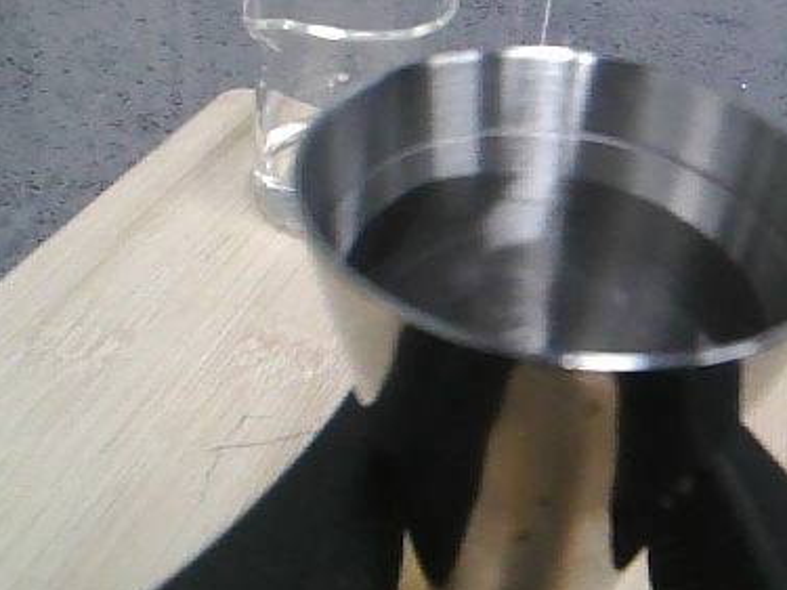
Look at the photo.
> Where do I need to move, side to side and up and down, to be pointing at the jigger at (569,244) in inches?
0.2 inches right, 0.9 inches up
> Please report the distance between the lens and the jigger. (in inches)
4.6 inches
